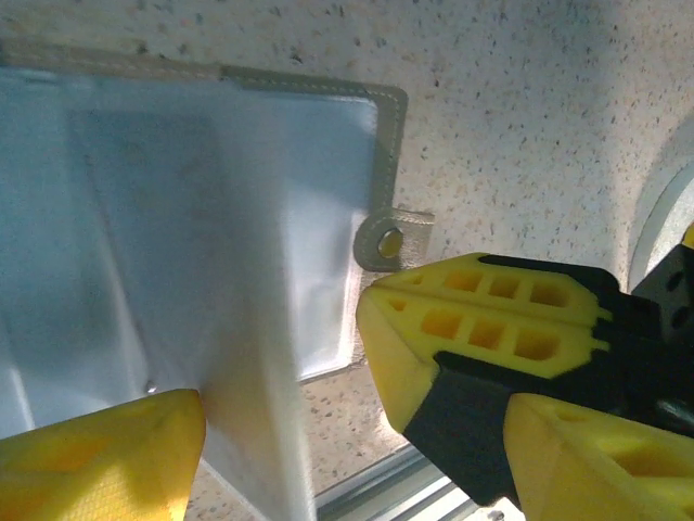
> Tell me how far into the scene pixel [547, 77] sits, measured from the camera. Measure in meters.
0.177 m
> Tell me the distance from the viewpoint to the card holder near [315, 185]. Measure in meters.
0.128 m
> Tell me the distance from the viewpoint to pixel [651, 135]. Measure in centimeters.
24.3 cm
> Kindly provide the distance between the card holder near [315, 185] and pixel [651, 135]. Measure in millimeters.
225 mm
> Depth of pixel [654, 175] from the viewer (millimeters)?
263 mm
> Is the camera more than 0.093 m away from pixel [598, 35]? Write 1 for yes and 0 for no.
1
